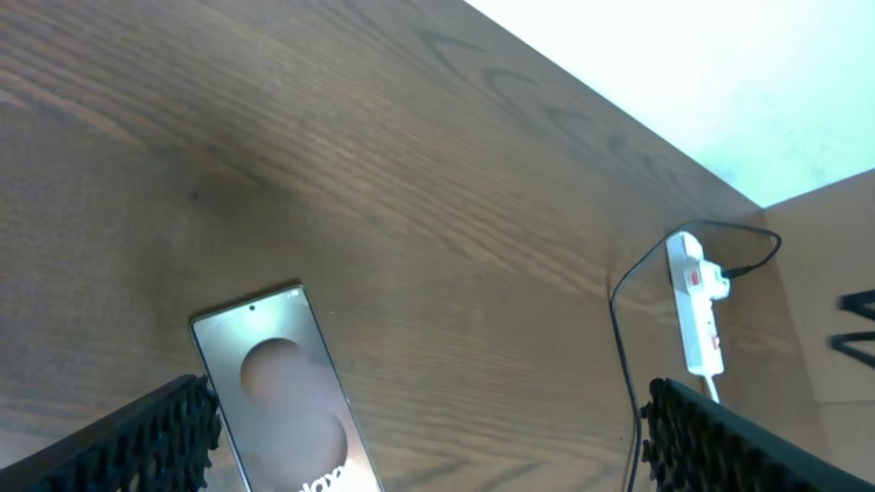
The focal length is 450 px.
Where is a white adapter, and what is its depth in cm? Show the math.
Pixel: (700, 284)
Edge pixels: (692, 236), (716, 373)
Apparent span = sqrt((716 - 692)^2 + (373 - 236)^2) = 139 px
Actual span ≈ 19.9 cm
Distance = focal length * actual span / apparent span = 450 * 19.9 / 139 = 64.4 cm
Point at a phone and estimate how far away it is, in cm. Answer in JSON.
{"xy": [298, 446], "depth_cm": 28.9}
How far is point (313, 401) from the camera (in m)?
0.30
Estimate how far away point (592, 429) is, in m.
0.46
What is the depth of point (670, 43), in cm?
61.4
